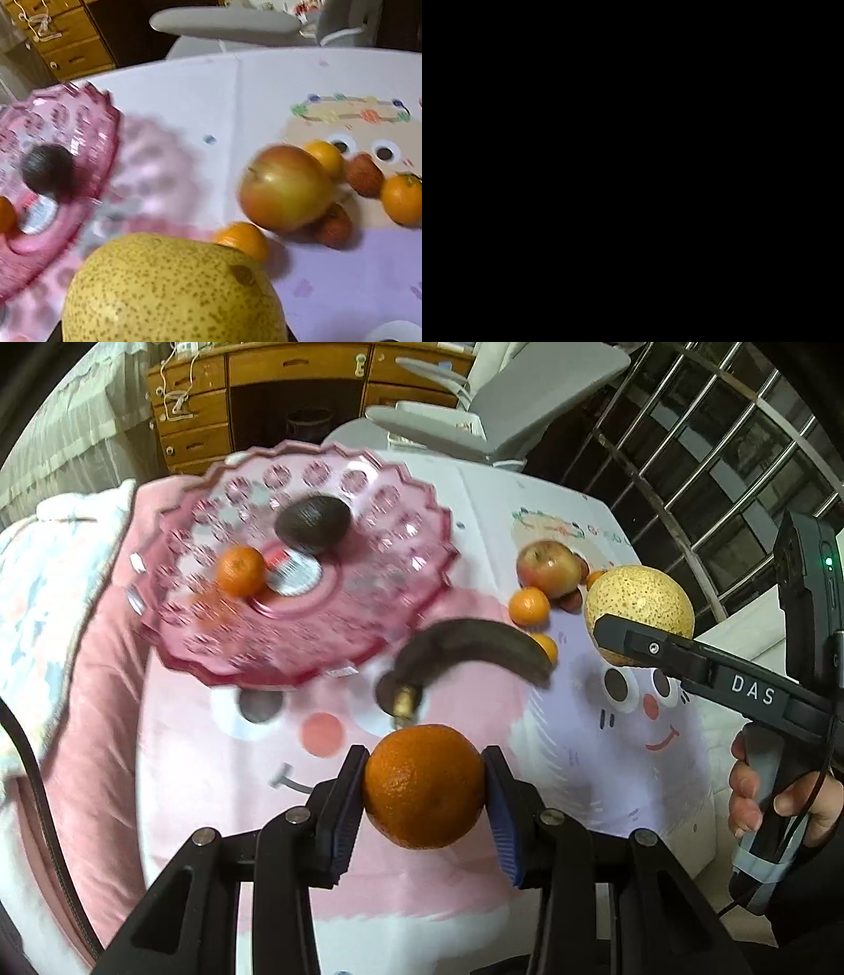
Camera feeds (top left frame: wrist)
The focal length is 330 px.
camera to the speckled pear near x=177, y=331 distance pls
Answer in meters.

approx. 0.065 m

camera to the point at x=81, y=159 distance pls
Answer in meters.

approx. 0.333 m

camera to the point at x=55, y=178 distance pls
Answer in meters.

approx. 0.302 m

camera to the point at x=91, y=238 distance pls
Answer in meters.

approx. 0.289 m

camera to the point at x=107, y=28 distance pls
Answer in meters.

approx. 1.255 m

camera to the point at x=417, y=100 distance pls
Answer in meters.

approx. 0.314 m

